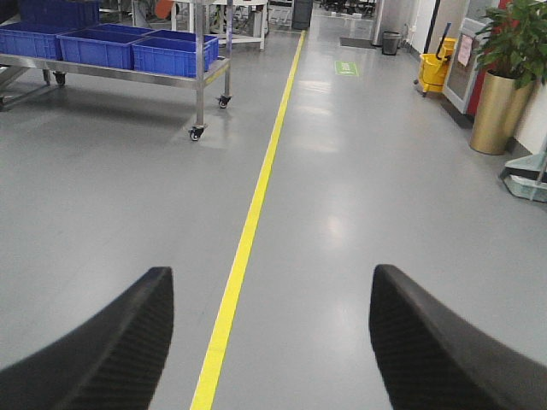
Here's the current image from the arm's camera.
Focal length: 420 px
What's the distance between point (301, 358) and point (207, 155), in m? I get 1.559 metres.
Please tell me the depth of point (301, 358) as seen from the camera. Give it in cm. It's about 135.6 centimetres away.
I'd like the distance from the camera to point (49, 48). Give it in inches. Point (49, 48) sits about 106.7 inches away.
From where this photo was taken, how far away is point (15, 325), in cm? 136.6 centimetres.
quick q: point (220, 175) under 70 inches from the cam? No
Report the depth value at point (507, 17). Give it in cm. That's 286.0 centimetres.
